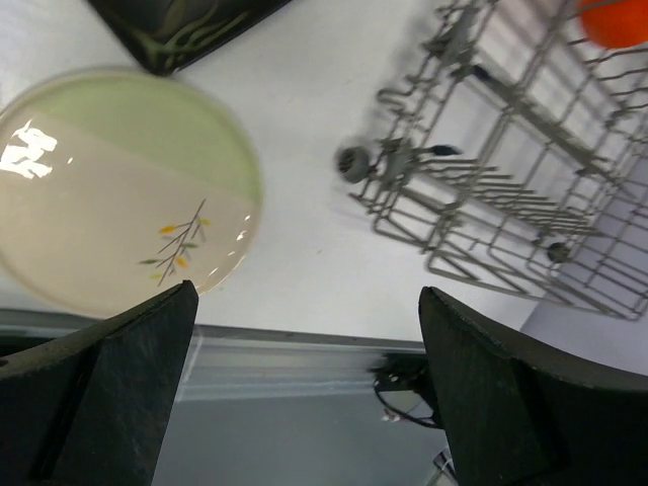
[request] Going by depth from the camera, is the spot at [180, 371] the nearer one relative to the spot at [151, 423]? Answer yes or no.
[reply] No
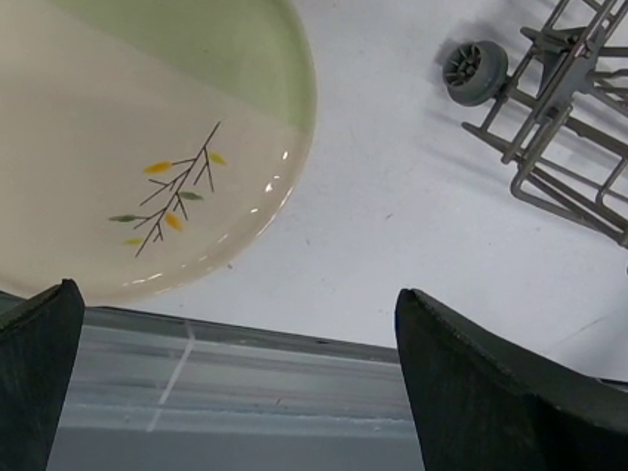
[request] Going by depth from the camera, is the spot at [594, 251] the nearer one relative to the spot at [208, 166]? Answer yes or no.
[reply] No
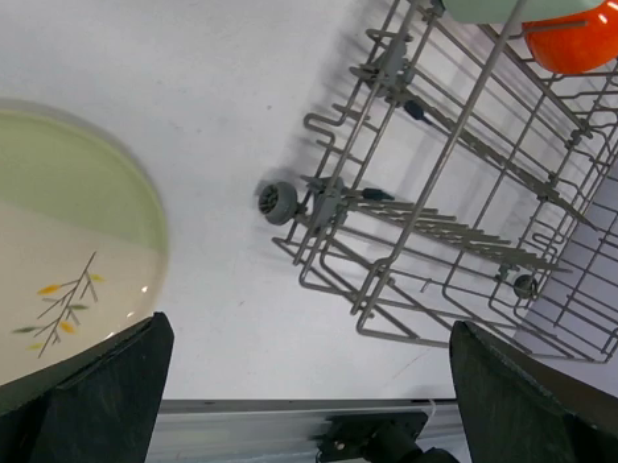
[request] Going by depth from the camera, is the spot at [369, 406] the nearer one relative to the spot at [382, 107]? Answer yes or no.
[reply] No
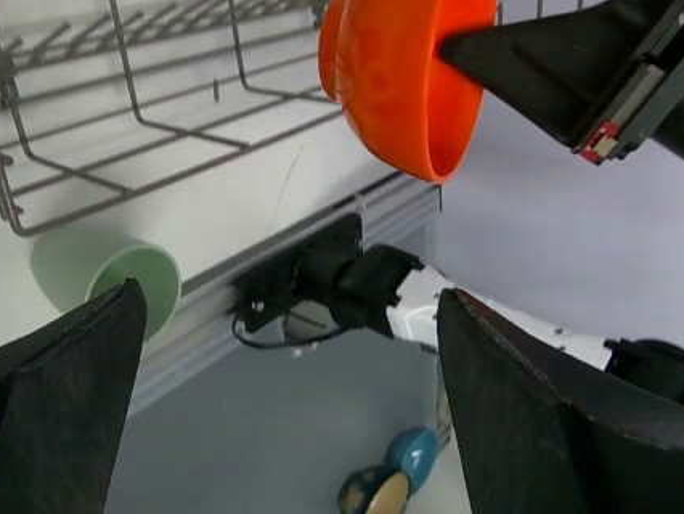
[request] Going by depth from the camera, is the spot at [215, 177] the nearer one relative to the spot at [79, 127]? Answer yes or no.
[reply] No
